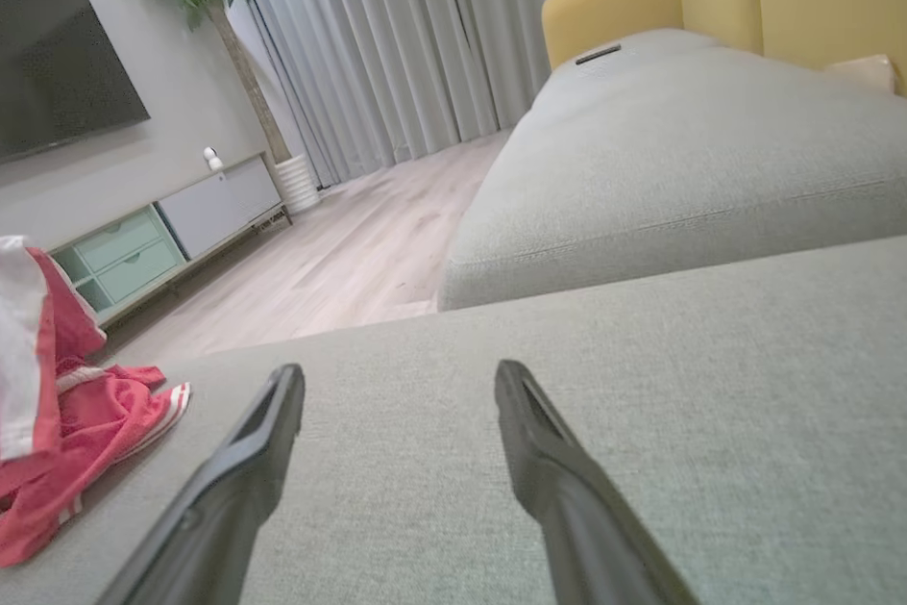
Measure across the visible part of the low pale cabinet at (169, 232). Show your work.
Physical span ≈ 34.7 cm
Edge pixels: (154, 202), (187, 268)
Span in pixels = √((187 − 154)² + (268 − 202)²) = 74 px
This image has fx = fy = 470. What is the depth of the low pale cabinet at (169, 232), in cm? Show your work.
Distance from the camera = focal length × physical span / span in pixels = 470 × 34.7 / 74 = 220.4 cm
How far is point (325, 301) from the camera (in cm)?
164.9
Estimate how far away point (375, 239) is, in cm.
210.3
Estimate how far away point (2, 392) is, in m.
0.30
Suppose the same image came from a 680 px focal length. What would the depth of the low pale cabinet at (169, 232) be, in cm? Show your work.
Distance from the camera = focal length × physical span / span in pixels = 680 × 34.7 / 74 = 318.9 cm
